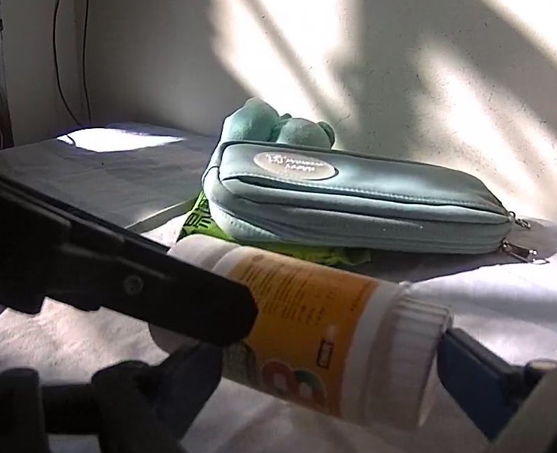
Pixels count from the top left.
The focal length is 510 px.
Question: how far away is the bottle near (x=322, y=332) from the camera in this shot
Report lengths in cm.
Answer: 13.6

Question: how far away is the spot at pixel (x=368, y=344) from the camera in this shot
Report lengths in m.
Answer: 0.133

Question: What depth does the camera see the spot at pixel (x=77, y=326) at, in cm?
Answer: 27.8

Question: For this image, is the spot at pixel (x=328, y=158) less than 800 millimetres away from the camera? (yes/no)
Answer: Yes

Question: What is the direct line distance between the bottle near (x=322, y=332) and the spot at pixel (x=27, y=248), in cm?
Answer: 8.1

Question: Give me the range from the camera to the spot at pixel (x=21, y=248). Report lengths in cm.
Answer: 8.6

